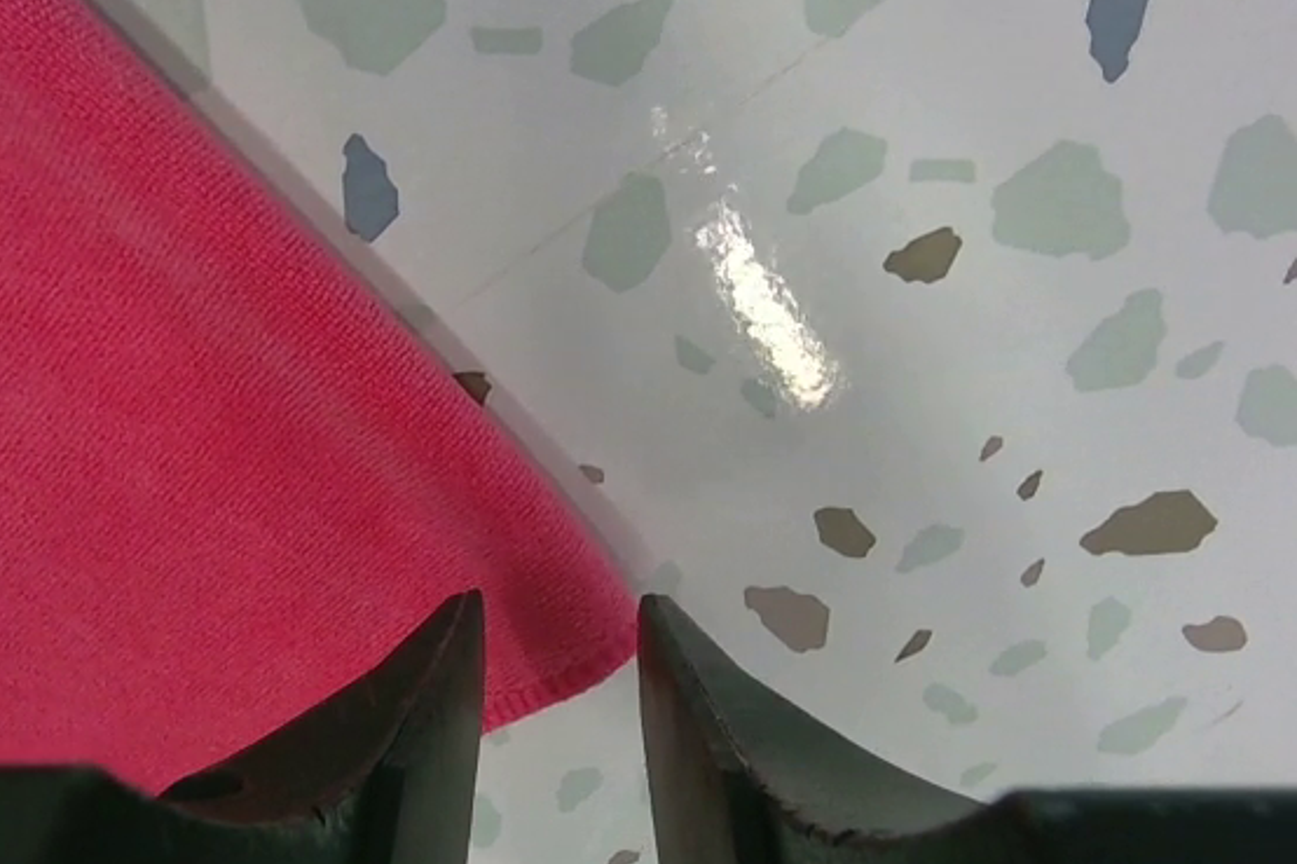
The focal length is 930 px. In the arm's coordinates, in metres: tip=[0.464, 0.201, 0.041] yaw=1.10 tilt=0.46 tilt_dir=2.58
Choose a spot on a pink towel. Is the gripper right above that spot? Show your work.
Pink towel: at (139, 481)
Where the gripper would land: (554, 552)
Gap right in the picture ≈ -0.073 m
Gap up in the picture ≈ 0.014 m
Picture right, in the arm's axes = (cos(yaw), sin(yaw)) = (cos(1.10), sin(1.10)) = (0.454, 0.891)
Picture up, in the arm's axes = (-sin(yaw), cos(yaw)) = (-0.891, 0.454)
Move = gap right · picture right + gap up · picture up = -0.073 · (0.454, 0.891) + 0.014 · (-0.891, 0.454) = (-0.046, -0.059) m
Target = tip + move = (0.464, 0.201) + (-0.046, -0.059) = (0.418, 0.142) m
Distance to move = √((-0.046)² + (-0.059)²) = 0.075 m
Lined up (within 0.02 m)? 0.075 ≥ 0.02, so no
